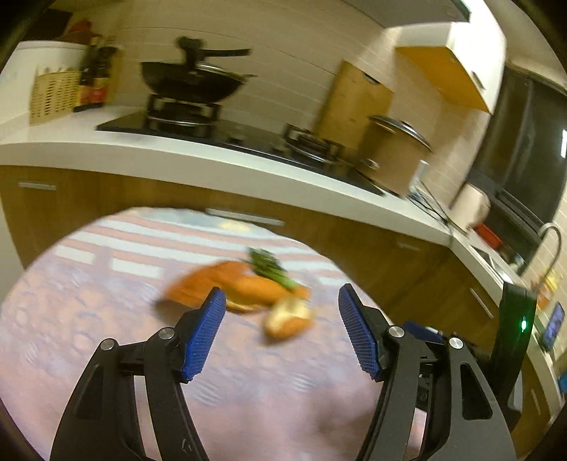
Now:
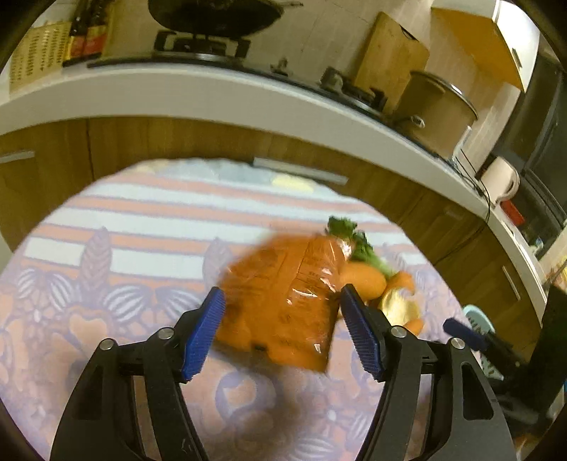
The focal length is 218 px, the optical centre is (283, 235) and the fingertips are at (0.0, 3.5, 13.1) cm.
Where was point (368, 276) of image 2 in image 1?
[273, 289]
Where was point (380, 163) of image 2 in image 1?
[317, 209]
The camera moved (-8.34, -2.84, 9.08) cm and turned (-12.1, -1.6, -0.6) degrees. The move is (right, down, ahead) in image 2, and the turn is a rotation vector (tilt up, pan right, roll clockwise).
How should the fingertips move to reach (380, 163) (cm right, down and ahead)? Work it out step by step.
In image 1: (317, 209)
Lens distortion: too large to triangulate
Depth by eye: about 29.5 cm
Right of the camera: about 14.7 cm
Down from the camera: about -10.8 cm
Offset = (right, down, depth) - fingertips = (14.7, -10.8, 29.5) - (0.0, 3.5, 13.1) = (14.7, -14.3, 16.4) cm
Between the fingers? no
